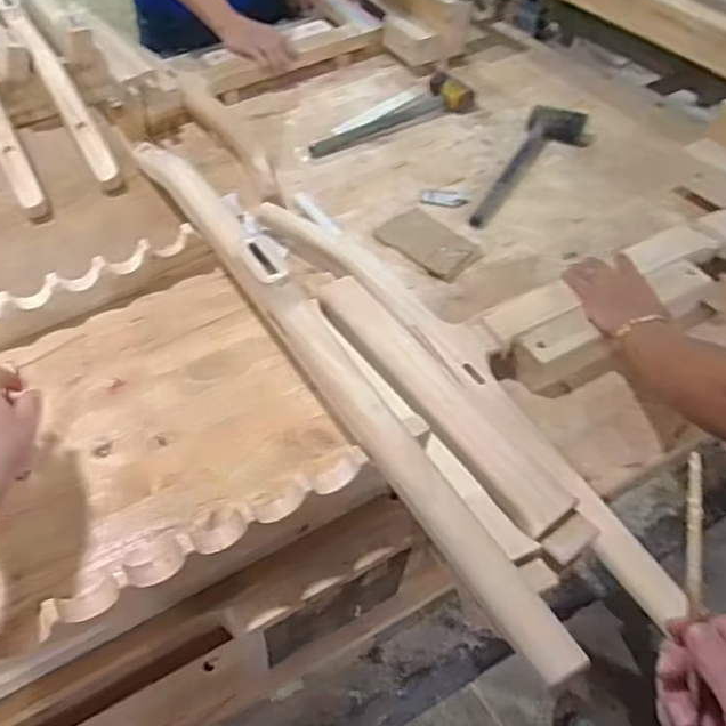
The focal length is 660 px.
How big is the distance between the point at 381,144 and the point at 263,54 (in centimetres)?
29.8

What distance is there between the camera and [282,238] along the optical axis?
0.995 m

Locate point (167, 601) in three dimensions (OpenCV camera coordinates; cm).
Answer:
(-14.7, 17.9, 46.7)

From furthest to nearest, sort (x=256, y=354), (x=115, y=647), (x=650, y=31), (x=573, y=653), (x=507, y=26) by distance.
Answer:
(x=507, y=26) > (x=650, y=31) > (x=256, y=354) > (x=115, y=647) > (x=573, y=653)

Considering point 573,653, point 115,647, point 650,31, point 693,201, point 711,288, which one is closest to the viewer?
point 573,653

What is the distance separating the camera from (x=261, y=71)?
1.243 m

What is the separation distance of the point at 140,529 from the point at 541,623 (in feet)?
1.004

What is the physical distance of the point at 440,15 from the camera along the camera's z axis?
1295 millimetres

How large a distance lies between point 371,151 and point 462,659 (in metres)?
0.848

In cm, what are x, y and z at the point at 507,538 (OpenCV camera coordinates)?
(11.7, 14.9, 57.1)

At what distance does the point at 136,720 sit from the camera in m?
0.539

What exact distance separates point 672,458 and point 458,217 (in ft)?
1.555

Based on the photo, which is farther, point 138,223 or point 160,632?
point 138,223

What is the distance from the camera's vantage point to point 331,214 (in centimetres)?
107.9

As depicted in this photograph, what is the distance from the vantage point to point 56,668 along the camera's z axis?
46.2cm

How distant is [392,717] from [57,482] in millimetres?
380

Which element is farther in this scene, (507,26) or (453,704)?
(507,26)

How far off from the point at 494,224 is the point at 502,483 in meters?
0.549

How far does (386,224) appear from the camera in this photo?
105.0cm

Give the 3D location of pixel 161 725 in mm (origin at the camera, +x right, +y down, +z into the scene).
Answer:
(-179, 322, 546)

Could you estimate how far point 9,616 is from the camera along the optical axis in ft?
1.473

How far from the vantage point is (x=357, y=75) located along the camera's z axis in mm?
1322

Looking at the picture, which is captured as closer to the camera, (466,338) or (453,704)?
(466,338)
